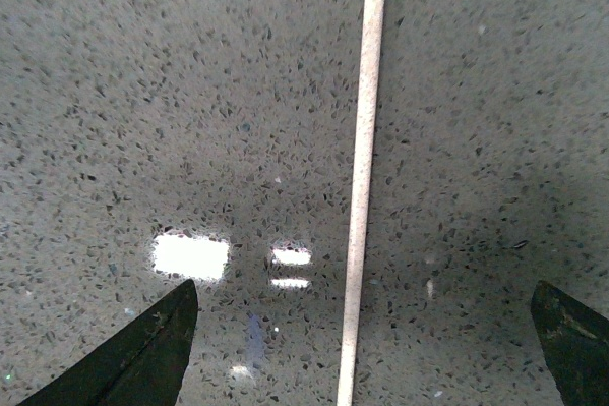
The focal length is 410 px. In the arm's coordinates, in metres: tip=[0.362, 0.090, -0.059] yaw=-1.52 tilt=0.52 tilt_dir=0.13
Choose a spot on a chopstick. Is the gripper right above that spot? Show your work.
Chopstick: at (364, 155)
Spot straight below the gripper: (351, 265)
Error right in the image ≈ 0.003 m
Error up in the image ≈ 0.038 m
Image right, in the arm's axes = (cos(yaw), sin(yaw)) = (cos(-1.52), sin(-1.52)) = (0.051, -0.999)
Image up, in the arm's axes = (-sin(yaw), cos(yaw)) = (0.999, 0.051)
Move = error right · image right + error up · image up = 0.003 · (0.051, -0.999) + 0.038 · (0.999, 0.051) = (0.038, -0.001) m
Goal = tip + move = (0.362, 0.090) + (0.038, -0.001) = (0.400, 0.089) m
Length of the move = √(0.038² + (-0.001)²) = 0.038 m
Lined up (within 0.02 m)? 0.038 ≥ 0.02, so no
